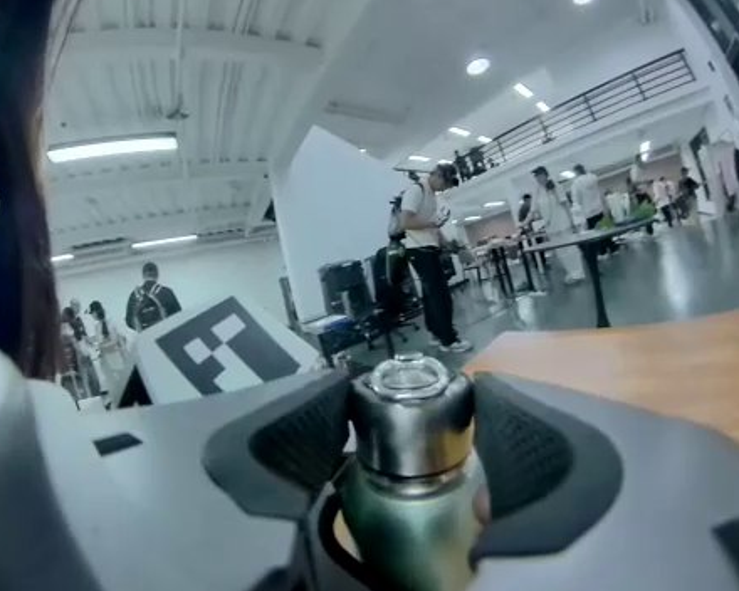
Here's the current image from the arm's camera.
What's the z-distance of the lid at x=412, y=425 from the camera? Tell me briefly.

The camera is 8.2 centimetres from the lid at x=412, y=425.

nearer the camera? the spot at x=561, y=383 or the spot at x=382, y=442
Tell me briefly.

The spot at x=382, y=442 is closer.

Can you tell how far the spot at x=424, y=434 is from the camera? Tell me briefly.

Roughly 8.3 centimetres from the viewpoint.

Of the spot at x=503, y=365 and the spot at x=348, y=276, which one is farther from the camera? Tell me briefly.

Farther: the spot at x=348, y=276

